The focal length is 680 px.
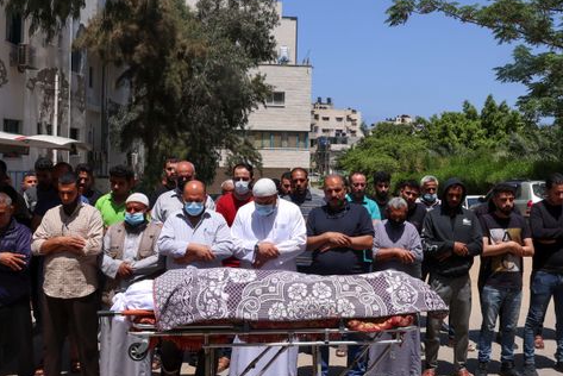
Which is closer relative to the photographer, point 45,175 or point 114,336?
point 114,336

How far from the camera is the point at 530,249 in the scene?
6213mm

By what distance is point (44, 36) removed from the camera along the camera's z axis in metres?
18.7

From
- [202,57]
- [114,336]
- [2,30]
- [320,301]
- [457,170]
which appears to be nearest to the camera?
[320,301]

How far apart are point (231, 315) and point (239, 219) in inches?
55.1

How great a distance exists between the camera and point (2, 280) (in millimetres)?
5747

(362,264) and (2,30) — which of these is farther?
(2,30)

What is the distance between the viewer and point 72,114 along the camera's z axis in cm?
2296

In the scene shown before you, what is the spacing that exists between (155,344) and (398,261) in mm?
2302

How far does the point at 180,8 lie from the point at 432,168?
16.4m

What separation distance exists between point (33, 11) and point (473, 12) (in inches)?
682

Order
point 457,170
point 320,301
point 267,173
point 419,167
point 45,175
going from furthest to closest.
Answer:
point 267,173 > point 419,167 > point 457,170 > point 45,175 > point 320,301

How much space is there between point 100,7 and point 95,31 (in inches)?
151

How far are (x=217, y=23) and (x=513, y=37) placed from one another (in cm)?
1511

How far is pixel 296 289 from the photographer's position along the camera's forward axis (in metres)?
4.84

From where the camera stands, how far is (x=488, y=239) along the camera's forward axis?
6.25m

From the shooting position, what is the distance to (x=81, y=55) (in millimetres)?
24317

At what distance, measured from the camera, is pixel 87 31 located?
23033mm

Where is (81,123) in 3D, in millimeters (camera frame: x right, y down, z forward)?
(-6998, -2296, 24651)

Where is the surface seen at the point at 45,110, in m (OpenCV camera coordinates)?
(-6.59, -2.20, 19.76)

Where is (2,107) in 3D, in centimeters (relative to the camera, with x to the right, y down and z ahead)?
(-669, -195, 1703)

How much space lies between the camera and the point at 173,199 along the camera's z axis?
22.4 ft

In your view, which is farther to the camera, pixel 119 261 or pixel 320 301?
pixel 119 261
